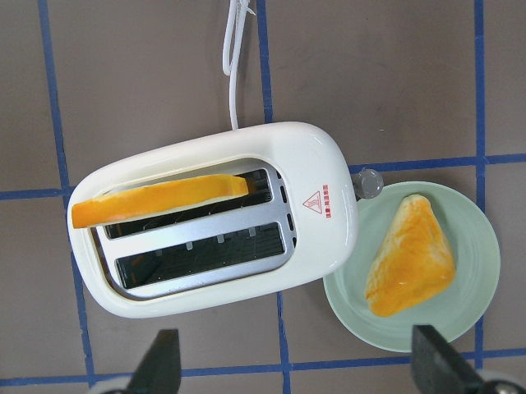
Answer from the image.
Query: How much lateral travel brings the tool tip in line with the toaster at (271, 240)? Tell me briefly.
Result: Looks like 0.7 centimetres to the left.
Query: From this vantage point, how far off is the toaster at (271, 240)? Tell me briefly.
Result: Close to 32.9 centimetres.
